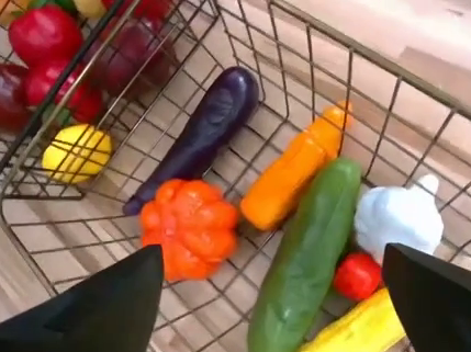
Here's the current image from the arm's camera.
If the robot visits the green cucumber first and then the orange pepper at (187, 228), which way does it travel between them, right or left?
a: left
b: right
a
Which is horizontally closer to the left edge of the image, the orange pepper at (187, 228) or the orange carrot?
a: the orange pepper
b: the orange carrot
a
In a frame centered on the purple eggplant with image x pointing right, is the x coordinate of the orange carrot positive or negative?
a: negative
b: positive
b
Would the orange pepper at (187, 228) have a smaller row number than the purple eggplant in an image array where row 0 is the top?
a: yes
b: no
b
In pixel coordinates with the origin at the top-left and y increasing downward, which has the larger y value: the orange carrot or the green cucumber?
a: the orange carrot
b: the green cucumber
b
